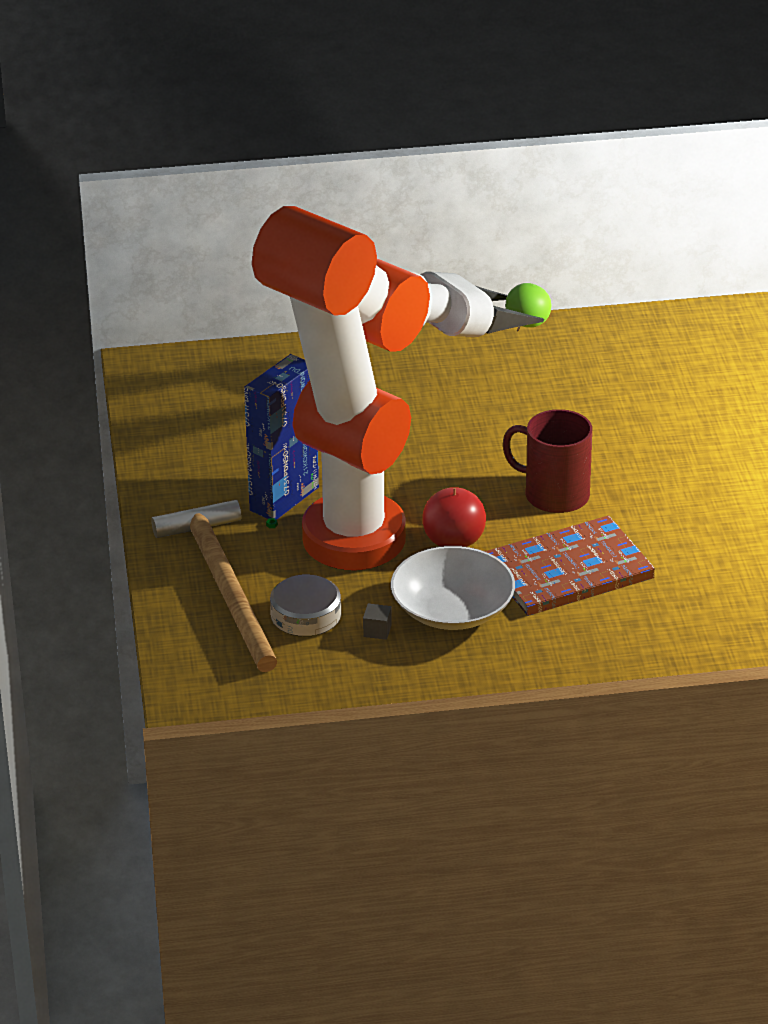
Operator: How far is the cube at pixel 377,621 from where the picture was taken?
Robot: 3.58 m
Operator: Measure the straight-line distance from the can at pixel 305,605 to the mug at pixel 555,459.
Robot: 0.39 m
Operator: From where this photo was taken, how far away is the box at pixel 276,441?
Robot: 3.72 m
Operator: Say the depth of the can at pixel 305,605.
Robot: 3.59 m
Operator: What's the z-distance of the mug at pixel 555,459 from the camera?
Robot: 3.74 m
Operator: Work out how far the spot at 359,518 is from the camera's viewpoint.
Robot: 3.68 m
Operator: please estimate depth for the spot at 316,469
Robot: 3.82 m
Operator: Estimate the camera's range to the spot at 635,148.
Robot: 4.04 m
